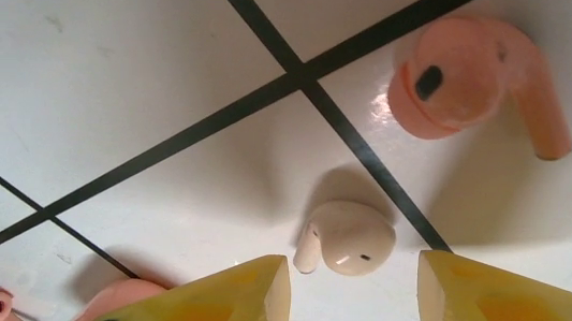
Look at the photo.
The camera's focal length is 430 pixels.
To grasp the loose earbud, what opening width is needed? Tell me briefly.
The loose earbud: about 0.016 meters.

